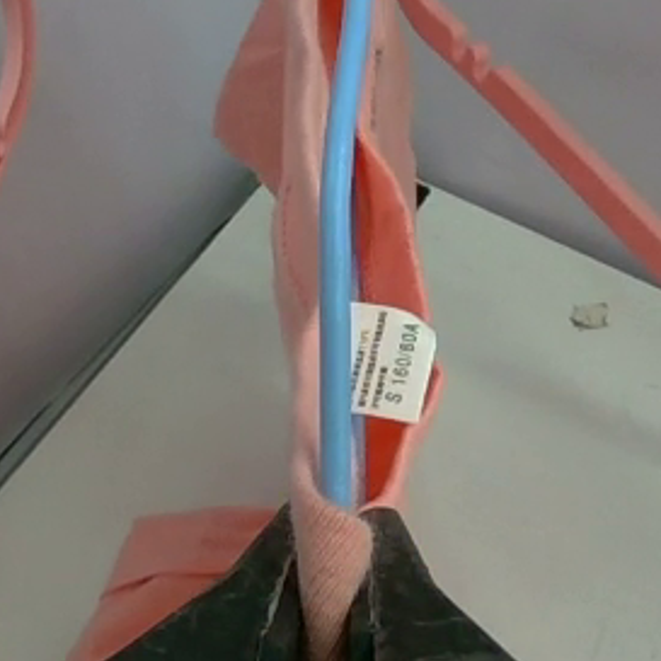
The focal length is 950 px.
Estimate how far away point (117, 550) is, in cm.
57.6
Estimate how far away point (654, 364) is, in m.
0.663
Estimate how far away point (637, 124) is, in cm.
61.5
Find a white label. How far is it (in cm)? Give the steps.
Pixel: (391, 342)
Edges: (393, 308), (393, 417)
Size in pixels = 417 - 308 = 109 px
True size: about 1.8 cm
Depth = focal length * true size / size in pixels = 950 * 1.8 / 109 = 15.7 cm
